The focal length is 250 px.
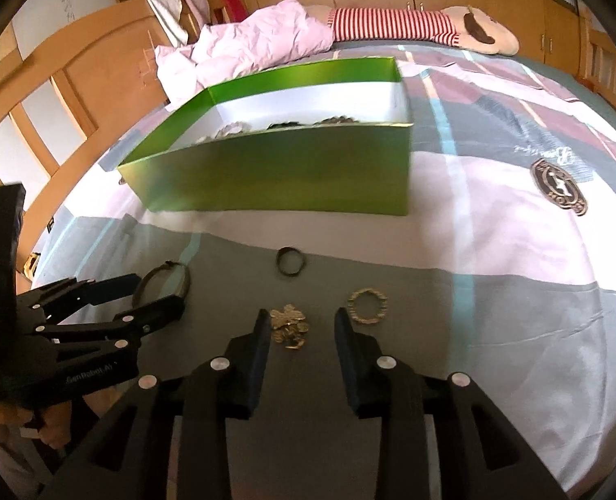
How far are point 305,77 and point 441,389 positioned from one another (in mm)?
342

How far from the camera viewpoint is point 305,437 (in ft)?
0.34

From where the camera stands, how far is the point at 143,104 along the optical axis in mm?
542

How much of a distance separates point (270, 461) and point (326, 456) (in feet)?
0.10

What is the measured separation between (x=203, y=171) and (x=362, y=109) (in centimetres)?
22.1

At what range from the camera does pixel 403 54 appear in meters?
0.48

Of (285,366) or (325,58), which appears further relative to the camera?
(325,58)

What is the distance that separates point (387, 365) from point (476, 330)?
0.08m

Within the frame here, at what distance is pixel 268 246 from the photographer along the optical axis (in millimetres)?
181

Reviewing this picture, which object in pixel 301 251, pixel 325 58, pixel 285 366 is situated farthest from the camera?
pixel 325 58

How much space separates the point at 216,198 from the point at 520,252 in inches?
9.70

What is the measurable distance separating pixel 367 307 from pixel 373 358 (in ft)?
0.19

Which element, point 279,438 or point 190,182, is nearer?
point 279,438

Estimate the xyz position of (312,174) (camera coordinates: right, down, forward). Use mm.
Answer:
(3, -50, 160)

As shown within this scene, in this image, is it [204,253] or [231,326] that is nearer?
[231,326]

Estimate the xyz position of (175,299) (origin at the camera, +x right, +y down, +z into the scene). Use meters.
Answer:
(-0.092, 0.035, 0.155)

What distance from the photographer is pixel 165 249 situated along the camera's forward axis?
20.6cm

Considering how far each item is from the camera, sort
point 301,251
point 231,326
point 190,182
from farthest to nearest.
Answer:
1. point 190,182
2. point 301,251
3. point 231,326

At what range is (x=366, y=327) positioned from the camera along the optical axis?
0.433 ft

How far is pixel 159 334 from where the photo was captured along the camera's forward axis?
155 millimetres

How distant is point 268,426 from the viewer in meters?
0.11

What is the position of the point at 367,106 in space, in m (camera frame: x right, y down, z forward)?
(0.078, -0.189, 0.284)

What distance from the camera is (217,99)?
1.045 feet
